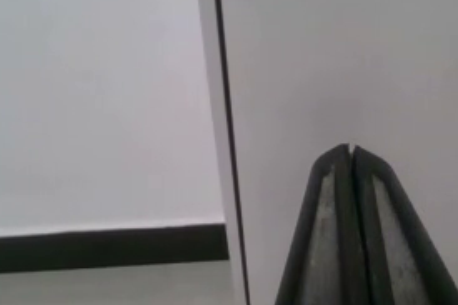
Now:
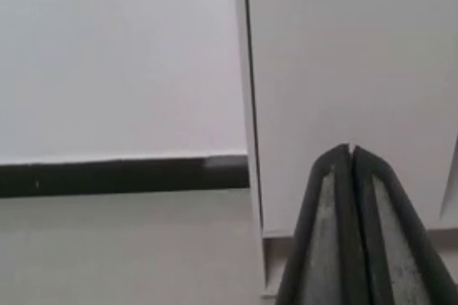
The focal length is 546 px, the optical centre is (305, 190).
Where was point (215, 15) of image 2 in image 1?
[188, 58]
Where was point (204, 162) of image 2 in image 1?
[180, 233]
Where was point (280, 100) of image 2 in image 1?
[273, 208]
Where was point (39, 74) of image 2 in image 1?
out of view
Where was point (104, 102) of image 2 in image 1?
[49, 165]
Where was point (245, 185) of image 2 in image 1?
[232, 258]
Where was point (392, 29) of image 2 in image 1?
[443, 107]
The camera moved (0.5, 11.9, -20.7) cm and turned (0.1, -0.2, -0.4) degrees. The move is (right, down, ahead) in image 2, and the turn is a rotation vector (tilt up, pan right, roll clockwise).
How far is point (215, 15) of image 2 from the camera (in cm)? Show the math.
Match in image 1: (188, 58)
Lens distortion: small
Corrected for the turn = (188, 58) rotated by (-0.1, 0.2, 0.4) degrees = (191, 58)
Parallax in y = 58 - 15 = 43 px
Pixels from centre = 58 - 190 = -132 px
Depth = (focal length * move down - pixels from centre * move ahead) / parallax = (546 * 11.9 - (-132) * (-20.7)) / 43 = (6497.4 - 2732.4) / 43 = 3765 / 43 = 87.6 cm
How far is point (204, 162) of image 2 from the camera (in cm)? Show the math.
Match in image 1: (180, 233)
Lens distortion: small
Corrected for the turn = (180, 233) rotated by (-0.1, 0.2, 0.4) degrees = (182, 233)
Parallax in y = 233 - 162 = 71 px
Pixels from centre = 233 - 190 = 43 px
Depth = (focal length * move down - pixels from centre * move ahead) / parallax = (546 * 11.9 - 43 * (-20.7)) / 71 = (6497.4 - (-890.1)) / 71 = 7387.5 / 71 = 104.0 cm
